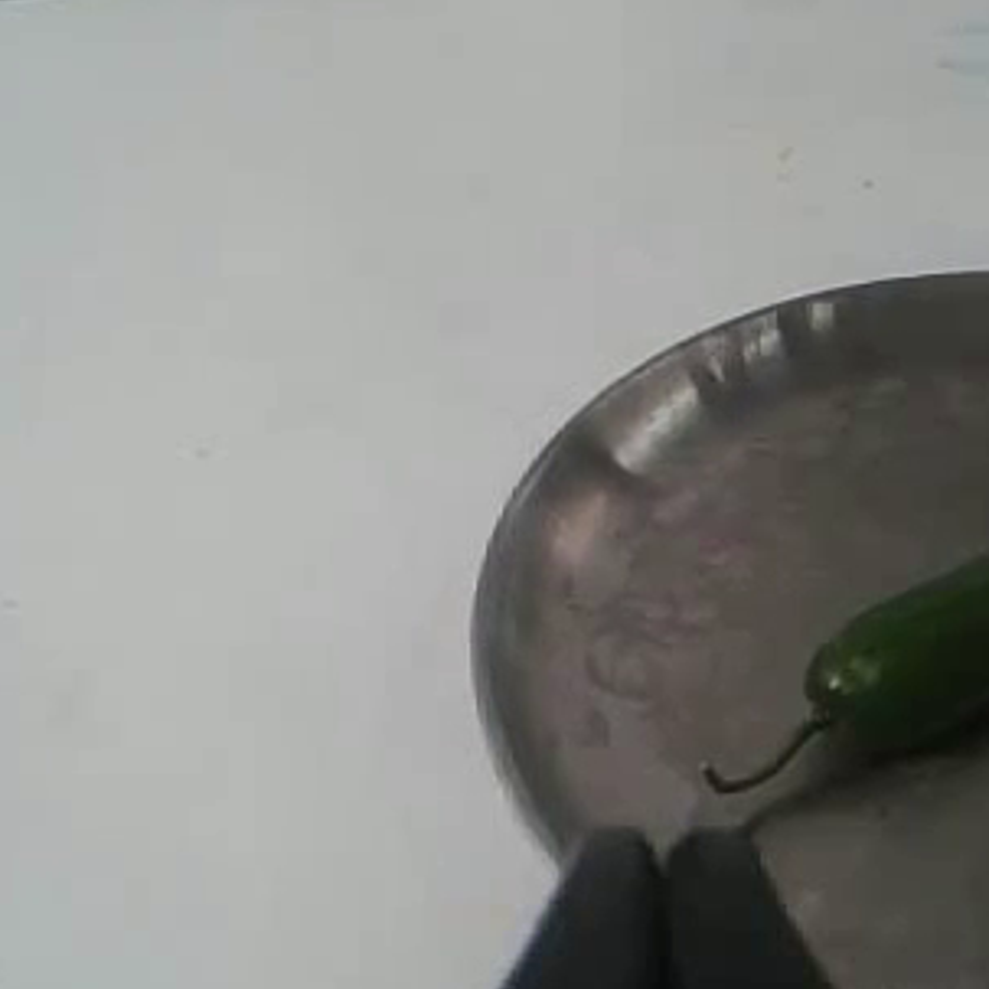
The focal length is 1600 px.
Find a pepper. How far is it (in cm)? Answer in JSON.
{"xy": [948, 647], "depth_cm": 30.8}
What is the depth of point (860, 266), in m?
0.474
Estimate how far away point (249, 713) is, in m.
0.328
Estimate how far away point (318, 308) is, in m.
0.463
